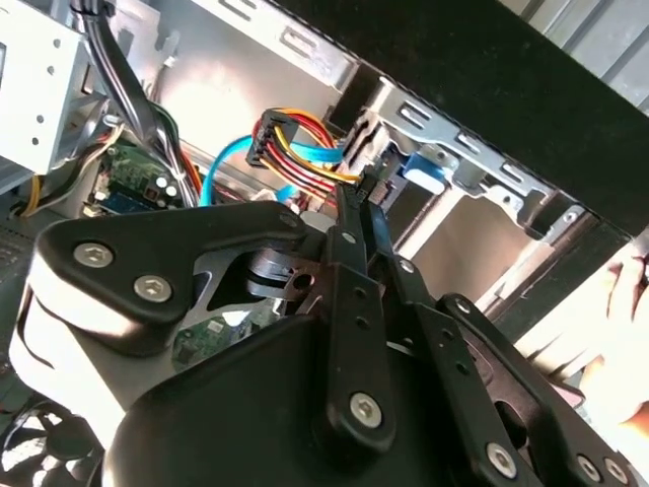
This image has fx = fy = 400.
Can you tell if the spot at pixel [32, 430] is closer to the camera than the spot at pixel [298, 287]? (Y/N) Answer: N
what depth is the spot at pixel [130, 170] at Answer: Around 317 millimetres
I'm wondering how far the spot at pixel [557, 281] is from the spot at pixel [298, 287]. Answer: Around 119 millimetres
Answer this for the image: the spot at pixel [258, 152] closer to the camera than the spot at pixel [74, 301]? (Y/N) Answer: N
i need the depth for the spot at pixel [235, 190] Answer: Around 339 millimetres
How far back from the lens is the spot at pixel [557, 281]? Answer: Around 169 millimetres
